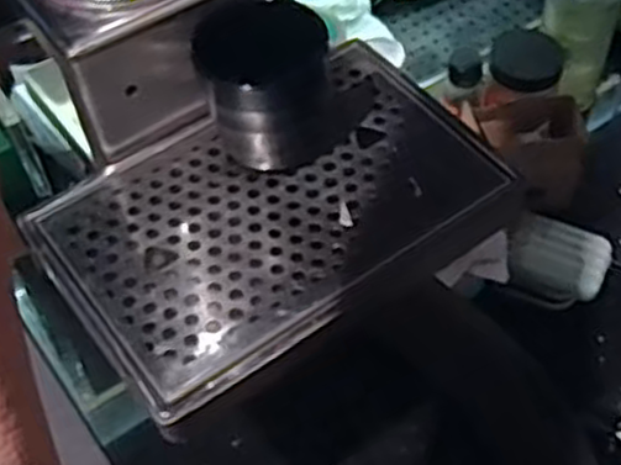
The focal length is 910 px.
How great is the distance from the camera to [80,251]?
1.710ft

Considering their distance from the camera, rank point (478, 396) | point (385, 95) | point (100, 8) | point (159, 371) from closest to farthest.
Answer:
point (159, 371) → point (100, 8) → point (385, 95) → point (478, 396)

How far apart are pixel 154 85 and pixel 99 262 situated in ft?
0.362

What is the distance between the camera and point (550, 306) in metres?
0.755

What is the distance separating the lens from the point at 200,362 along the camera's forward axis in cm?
47.1

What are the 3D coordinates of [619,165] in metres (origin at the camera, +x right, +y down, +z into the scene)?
(0.289, -0.062, 0.842)

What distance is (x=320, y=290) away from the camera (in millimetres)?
496

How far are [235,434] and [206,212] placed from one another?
0.243 meters

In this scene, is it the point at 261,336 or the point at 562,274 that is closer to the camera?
the point at 261,336

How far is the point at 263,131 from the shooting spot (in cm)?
51.5

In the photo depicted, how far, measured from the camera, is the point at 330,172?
1.793ft

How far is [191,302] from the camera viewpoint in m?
0.493

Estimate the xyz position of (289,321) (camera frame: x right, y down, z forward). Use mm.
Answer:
(-11, 47, 485)

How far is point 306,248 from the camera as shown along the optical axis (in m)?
0.513

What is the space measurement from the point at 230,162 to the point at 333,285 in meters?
0.113

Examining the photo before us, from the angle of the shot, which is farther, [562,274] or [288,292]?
[562,274]

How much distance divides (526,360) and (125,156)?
13.61 inches

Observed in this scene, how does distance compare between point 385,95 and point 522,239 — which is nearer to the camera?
point 385,95

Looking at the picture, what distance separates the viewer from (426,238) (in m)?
0.514

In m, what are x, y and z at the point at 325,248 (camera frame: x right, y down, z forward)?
(0.008, 0.009, 0.512)

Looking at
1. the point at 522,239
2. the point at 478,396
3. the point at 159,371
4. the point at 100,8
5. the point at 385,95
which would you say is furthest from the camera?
the point at 522,239

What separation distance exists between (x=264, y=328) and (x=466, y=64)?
1.349 ft

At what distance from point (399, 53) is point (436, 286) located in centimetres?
28.6
